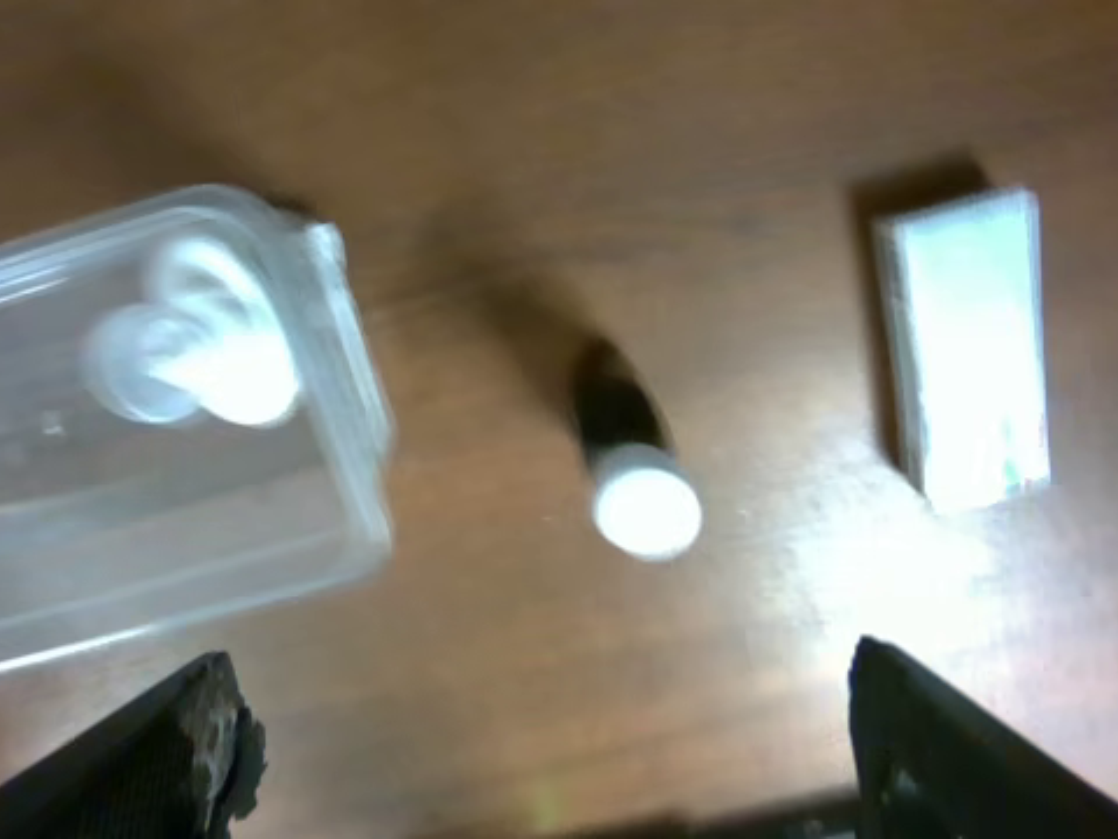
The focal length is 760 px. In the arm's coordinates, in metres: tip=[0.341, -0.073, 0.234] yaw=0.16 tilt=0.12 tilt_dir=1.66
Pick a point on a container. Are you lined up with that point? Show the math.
Container: pixel (85, 427)
Going straight down, the gripper lands at: (513, 328)
Error right in the picture ≈ -0.195 m
Error up in the picture ≈ -0.046 m
Picture right, in the arm's axes = (cos(yaw), sin(yaw)) = (cos(0.16), sin(0.16)) = (0.987, 0.159)
Picture up, in the arm's axes = (-sin(yaw), cos(yaw)) = (-0.159, 0.987)
Move = error right * picture right + error up * picture up = -0.195 * (0.987, 0.159) + (-0.046) * (-0.159, 0.987) = (-0.185, -0.076) m
Goal = tip + move = (0.341, -0.073) + (-0.185, -0.076) = (0.156, -0.149) m
Distance to move = sqrt((-0.185)^2 + (-0.076)^2) = 0.200 m
Lined up (within 0.02 m)? 0.200 >= 0.02, so no
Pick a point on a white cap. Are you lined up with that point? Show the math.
White cap: pixel (648, 511)
Going straight down, the gripper lands at: (513, 328)
Error right in the picture ≈ 0.042 m
Error up in the picture ≈ -0.035 m
Picture right, in the arm's axes = (cos(yaw), sin(yaw)) = (cos(0.16), sin(0.16)) = (0.987, 0.159)
Picture up, in the arm's axes = (-sin(yaw), cos(yaw)) = (-0.159, 0.987)
Move = error right * picture right + error up * picture up = 0.042 * (0.987, 0.159) + (-0.035) * (-0.159, 0.987) = (0.047, -0.028) m
Goal = tip + move = (0.341, -0.073) + (0.047, -0.028) = (0.388, -0.101) m
Distance to move = sqrt(0.047^2 + (-0.028)^2) = 0.055 m
Lined up (within 0.02 m)? 0.055 >= 0.02, so no
